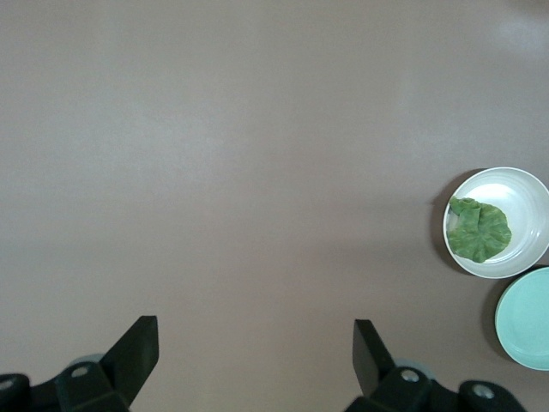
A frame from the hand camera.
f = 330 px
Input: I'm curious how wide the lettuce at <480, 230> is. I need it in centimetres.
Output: Around 11 centimetres
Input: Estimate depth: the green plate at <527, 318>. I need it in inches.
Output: Around 24 inches
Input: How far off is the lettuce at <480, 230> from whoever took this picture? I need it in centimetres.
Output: Around 58 centimetres
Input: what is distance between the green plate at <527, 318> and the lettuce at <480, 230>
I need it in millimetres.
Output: Around 204 millimetres
